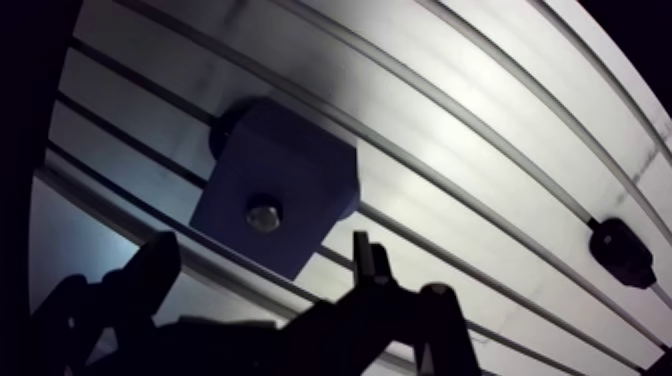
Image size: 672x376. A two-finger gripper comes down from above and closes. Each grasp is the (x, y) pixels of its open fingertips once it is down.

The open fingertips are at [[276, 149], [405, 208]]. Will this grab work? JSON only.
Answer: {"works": false, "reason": "finger_hits_object"}

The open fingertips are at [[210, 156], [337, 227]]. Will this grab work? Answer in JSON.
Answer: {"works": true}

